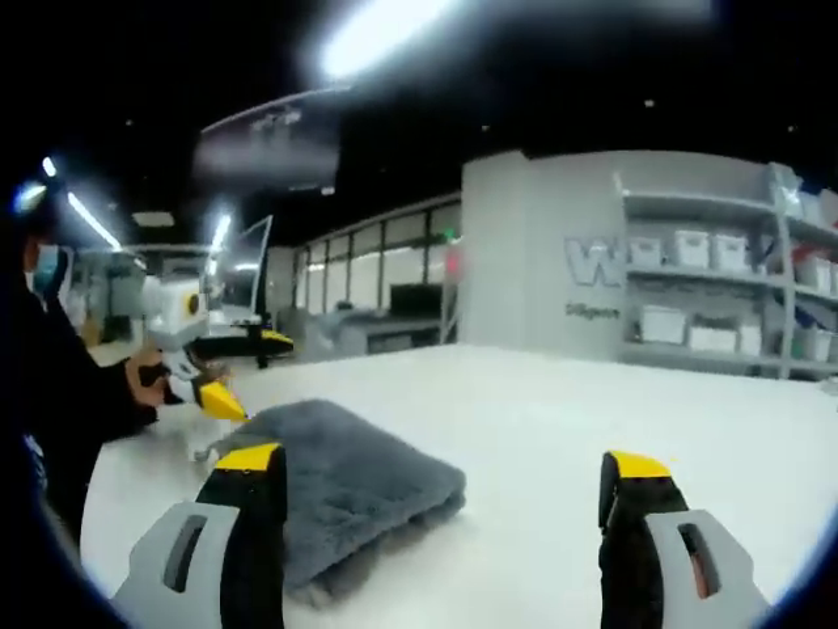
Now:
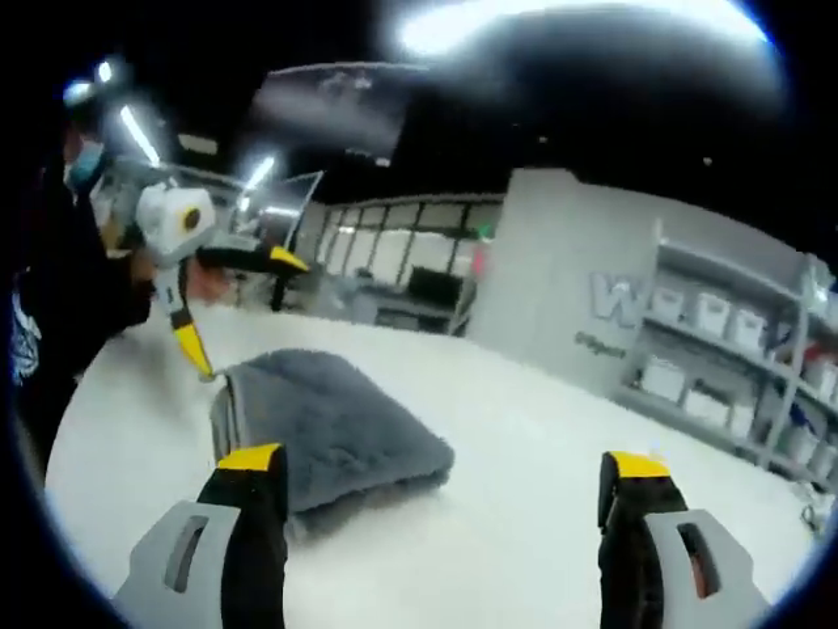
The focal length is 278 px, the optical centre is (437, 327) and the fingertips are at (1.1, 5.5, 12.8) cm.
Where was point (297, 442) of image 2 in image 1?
[297, 507]
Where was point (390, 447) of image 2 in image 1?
[392, 489]
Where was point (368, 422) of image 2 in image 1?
[367, 466]
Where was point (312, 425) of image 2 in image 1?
[309, 485]
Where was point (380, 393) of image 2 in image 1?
[375, 431]
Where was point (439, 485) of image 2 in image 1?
[457, 509]
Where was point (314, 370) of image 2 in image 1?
[306, 423]
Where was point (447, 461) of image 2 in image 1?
[458, 484]
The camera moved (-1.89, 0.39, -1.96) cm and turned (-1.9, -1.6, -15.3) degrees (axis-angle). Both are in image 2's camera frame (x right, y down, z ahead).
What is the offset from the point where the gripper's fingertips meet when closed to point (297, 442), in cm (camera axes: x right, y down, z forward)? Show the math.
Match in image 1: (297, 507)
Lens distortion: too large to triangulate
Estimated depth: about 15.2 cm
Right of the camera: about -9.0 cm
Down from the camera: about 7.4 cm
Offset = (right, down, depth) - fingertips = (-9.0, 7.4, 15.2) - (1.1, 5.5, 12.8) = (-10.1, 1.9, 2.4) cm
Is that point where the fingertips would close? no
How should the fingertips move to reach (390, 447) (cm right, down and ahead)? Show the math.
Match in image 1: (392, 489)
Lens distortion: too large to triangulate
Estimated depth: about 17.8 cm
Right of the camera: about -3.2 cm
Down from the camera: about 8.3 cm
Offset = (right, down, depth) - fingertips = (-3.2, 8.3, 17.8) - (1.1, 5.5, 12.8) = (-4.3, 2.8, 5.0) cm
Is that point where the fingertips would close? no
